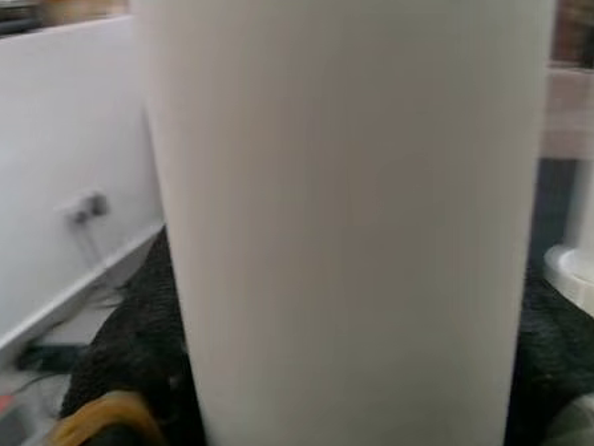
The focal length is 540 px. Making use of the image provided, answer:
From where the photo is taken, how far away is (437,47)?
42 mm

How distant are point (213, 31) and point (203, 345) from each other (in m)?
0.03

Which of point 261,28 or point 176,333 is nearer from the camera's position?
point 261,28

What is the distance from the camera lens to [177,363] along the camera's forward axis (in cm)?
6.1

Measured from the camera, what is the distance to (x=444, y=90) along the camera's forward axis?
0.144 ft

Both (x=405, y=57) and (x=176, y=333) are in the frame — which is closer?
(x=405, y=57)

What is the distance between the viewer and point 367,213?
0.05 metres

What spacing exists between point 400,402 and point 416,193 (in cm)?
2.2

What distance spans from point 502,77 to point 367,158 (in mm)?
13

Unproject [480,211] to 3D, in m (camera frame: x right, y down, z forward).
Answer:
(0.017, -0.001, 0.050)

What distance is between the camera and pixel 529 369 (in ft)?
0.20

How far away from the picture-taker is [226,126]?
47 millimetres

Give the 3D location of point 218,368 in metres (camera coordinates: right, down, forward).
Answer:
(-0.008, 0.015, 0.056)

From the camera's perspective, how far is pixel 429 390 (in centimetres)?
5.5

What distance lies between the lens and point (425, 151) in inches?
1.79

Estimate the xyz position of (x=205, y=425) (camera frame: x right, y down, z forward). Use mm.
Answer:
(-11, 23, 62)

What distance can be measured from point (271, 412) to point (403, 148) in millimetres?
30

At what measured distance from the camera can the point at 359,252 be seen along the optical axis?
4.9 centimetres
